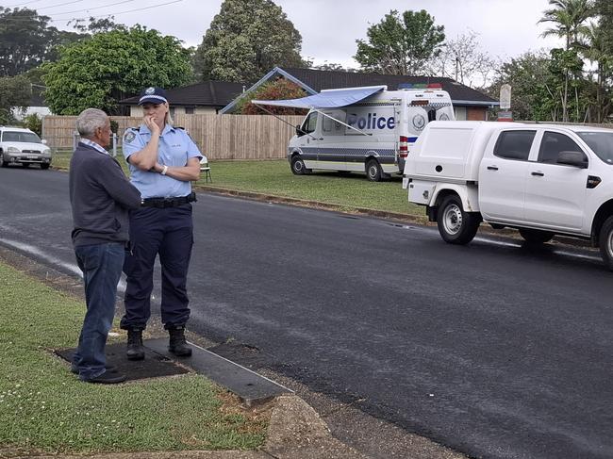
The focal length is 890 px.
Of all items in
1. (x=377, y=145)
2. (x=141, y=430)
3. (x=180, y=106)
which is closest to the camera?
(x=141, y=430)

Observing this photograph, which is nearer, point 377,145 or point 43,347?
point 43,347

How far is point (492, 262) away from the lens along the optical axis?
468 inches

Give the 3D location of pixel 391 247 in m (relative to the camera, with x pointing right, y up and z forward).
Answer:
(1.27, -0.27, 13.27)

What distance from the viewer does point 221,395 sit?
5.63 m

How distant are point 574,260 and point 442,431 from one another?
7.40 metres

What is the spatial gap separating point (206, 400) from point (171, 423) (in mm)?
489

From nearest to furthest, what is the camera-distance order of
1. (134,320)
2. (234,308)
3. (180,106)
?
1. (134,320)
2. (234,308)
3. (180,106)

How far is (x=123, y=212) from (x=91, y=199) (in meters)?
0.26

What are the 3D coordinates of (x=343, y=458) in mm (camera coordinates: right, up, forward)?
(202, -1244, 4824)

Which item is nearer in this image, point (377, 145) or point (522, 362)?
point (522, 362)

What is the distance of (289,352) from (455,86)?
151ft

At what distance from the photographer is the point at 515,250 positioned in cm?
1316

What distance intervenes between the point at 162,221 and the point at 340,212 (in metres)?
12.7

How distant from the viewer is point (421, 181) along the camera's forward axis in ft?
46.8

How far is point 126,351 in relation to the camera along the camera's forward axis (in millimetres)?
6660

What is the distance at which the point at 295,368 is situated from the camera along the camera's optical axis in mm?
6805

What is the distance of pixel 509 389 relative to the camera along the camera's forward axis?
20.3ft

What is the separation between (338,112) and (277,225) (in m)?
12.3

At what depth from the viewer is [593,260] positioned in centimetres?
1223

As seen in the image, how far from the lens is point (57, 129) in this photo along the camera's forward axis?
44.8 metres

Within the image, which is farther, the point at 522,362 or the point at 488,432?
the point at 522,362

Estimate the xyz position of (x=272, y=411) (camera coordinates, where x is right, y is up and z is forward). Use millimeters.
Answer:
(-208, -1097, 5359)
